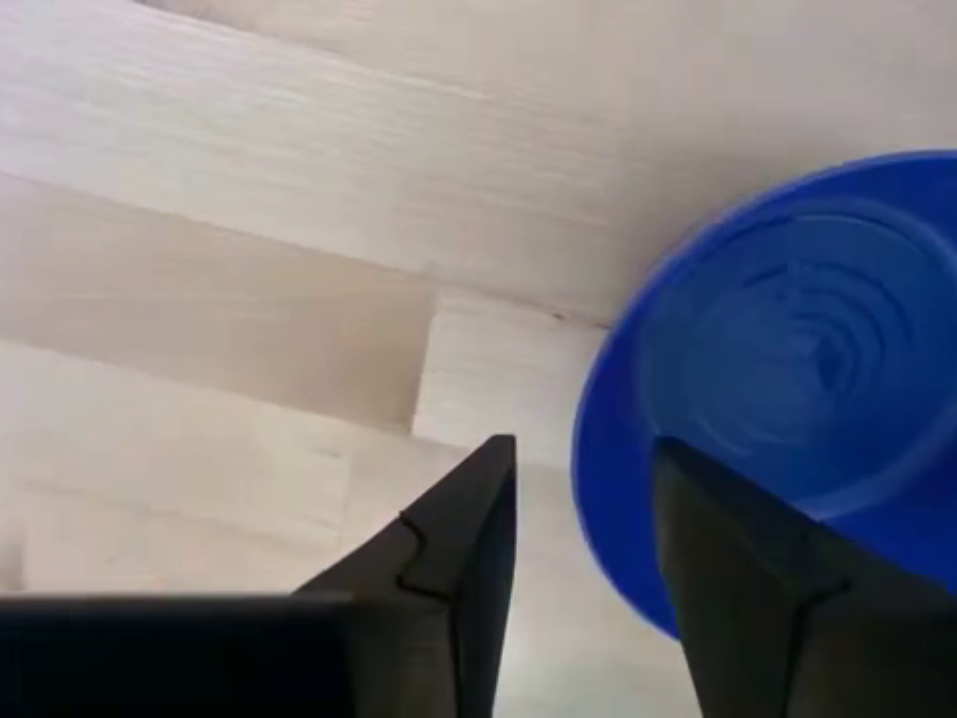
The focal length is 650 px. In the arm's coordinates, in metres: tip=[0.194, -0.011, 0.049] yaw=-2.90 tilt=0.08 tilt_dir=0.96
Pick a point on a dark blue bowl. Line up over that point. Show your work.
Dark blue bowl: pixel (852, 379)
Going straight down, the gripper lands at: (587, 333)
Gap right in the image: about 0.067 m
Gap up in the image: about -0.009 m
Image right, in the arm's axes = (cos(yaw), sin(yaw)) = (cos(-2.90), sin(-2.90)) = (-0.971, -0.239)
Image up, in the arm's axes = (-sin(yaw), cos(yaw)) = (0.239, -0.971)
Move = gap right * image right + gap up * image up = 0.067 * (-0.971, -0.239) + (-0.009) * (0.239, -0.971) = (-0.067, -0.007) m
Target = tip + move = (0.194, -0.011) + (-0.067, -0.007) = (0.127, -0.018) m
Distance to move = sqrt((-0.067)^2 + (-0.007)^2) = 0.067 m
Already lined up (within 0.02 m)? 0.067 >= 0.02, so no
